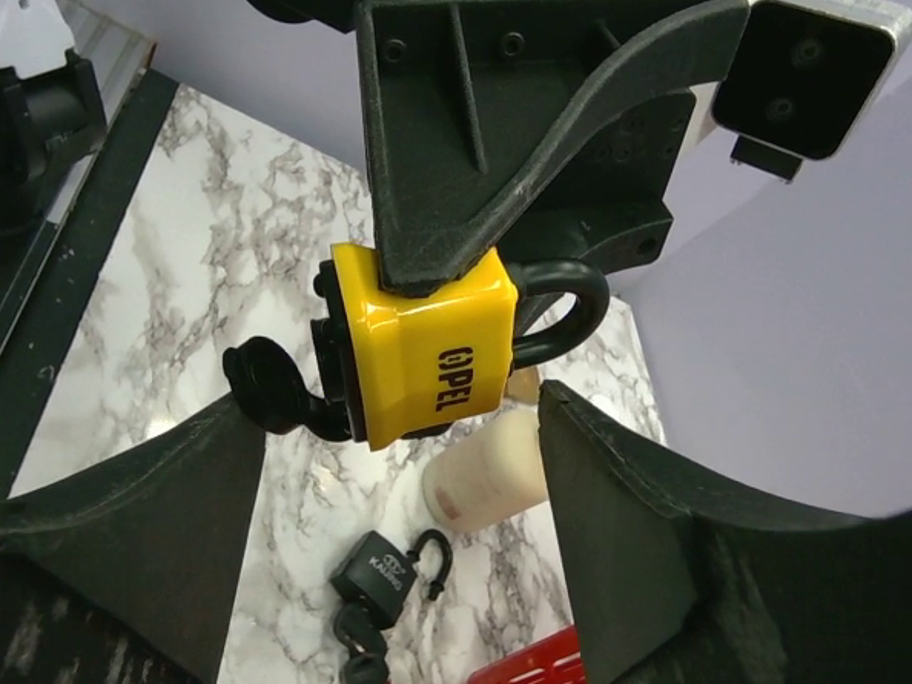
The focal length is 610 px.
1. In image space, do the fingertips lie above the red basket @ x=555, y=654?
Yes.
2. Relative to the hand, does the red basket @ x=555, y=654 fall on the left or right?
That's right.
